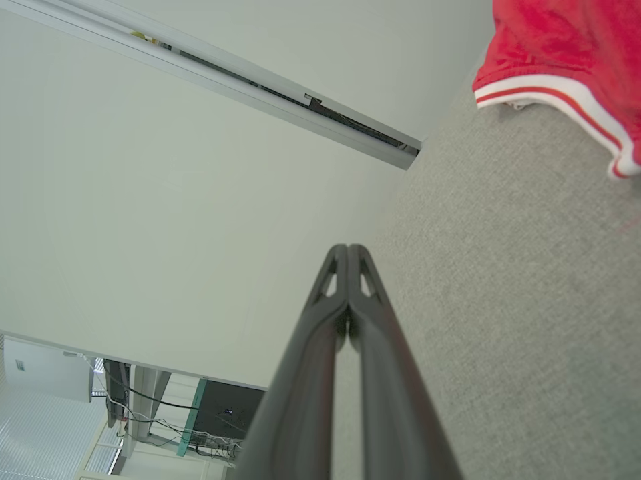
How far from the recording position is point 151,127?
0.684 m

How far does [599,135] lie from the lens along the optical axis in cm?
13.1

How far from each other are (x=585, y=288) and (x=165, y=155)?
757mm

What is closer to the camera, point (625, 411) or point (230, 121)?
point (625, 411)

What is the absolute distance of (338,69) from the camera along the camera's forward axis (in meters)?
0.604

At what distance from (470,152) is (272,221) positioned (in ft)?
1.943

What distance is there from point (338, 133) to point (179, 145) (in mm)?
329

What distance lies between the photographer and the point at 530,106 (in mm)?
203

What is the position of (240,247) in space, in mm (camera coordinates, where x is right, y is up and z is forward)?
(-199, -19, 850)

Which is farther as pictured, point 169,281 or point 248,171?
point 169,281

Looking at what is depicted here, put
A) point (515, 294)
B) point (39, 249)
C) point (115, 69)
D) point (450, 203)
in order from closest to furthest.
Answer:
1. point (515, 294)
2. point (450, 203)
3. point (115, 69)
4. point (39, 249)

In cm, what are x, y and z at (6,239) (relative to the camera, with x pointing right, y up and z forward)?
(-76.8, 0.2, 84.5)

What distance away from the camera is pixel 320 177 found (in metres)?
0.732

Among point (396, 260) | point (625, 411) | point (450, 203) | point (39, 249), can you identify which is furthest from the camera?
point (39, 249)

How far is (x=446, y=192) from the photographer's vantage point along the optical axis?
27.4 cm

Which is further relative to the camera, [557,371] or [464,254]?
[464,254]

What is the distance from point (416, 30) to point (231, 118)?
385 millimetres

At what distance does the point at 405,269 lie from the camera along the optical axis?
298 mm

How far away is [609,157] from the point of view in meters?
0.139

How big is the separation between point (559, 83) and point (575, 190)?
0.198 feet

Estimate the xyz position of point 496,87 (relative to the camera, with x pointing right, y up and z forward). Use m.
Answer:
(0.118, 0.103, 0.208)

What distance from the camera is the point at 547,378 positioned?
13.9 cm

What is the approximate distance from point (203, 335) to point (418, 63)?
36.68 inches
